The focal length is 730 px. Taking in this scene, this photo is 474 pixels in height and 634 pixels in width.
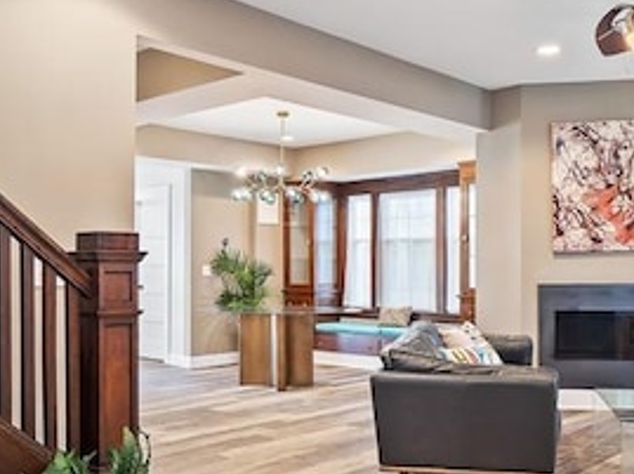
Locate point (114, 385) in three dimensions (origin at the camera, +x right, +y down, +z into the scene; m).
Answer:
(-0.74, 0.55, 2.69)

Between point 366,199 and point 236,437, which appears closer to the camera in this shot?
point 236,437

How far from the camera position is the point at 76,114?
3602mm

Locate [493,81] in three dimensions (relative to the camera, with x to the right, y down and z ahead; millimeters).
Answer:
(1514, -1308, 6262)

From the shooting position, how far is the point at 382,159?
30.6 feet

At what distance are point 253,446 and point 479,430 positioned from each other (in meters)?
1.93

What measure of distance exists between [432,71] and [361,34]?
43.6 inches

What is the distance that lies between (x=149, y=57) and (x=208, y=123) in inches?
99.5

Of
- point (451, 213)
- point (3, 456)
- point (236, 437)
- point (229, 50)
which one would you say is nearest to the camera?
point (3, 456)

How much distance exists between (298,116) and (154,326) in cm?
363

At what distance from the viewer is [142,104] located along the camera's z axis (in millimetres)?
5957

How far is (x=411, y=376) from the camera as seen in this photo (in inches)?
149

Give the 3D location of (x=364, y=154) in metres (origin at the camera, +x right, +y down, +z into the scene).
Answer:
(0.63, -1.05, 9.57)

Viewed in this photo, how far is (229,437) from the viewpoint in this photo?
17.6ft

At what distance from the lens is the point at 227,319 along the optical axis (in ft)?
31.9

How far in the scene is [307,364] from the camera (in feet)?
25.1

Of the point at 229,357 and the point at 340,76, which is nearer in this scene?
the point at 340,76

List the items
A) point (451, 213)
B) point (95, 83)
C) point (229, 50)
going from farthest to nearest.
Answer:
point (451, 213), point (229, 50), point (95, 83)

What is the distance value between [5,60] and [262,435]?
10.5ft

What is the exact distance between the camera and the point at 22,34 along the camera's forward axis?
346 cm

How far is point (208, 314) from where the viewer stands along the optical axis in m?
9.49

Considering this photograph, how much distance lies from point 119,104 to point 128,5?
539 millimetres

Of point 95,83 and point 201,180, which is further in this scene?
point 201,180
